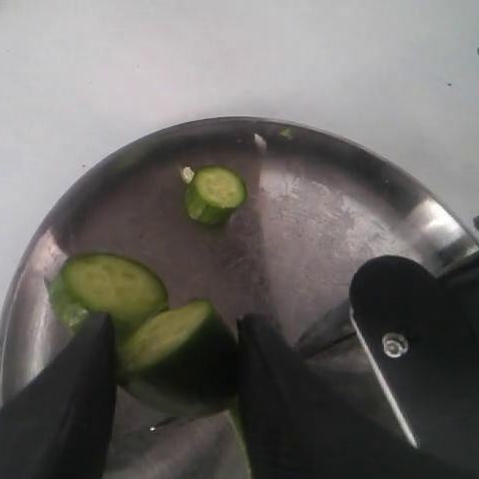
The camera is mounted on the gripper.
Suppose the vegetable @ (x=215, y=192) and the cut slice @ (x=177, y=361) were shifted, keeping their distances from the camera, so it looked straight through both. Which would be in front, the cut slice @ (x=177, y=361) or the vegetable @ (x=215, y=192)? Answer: the cut slice
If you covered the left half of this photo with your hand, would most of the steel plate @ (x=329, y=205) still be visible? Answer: yes
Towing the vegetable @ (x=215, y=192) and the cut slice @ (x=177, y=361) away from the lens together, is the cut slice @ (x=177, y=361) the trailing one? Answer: yes
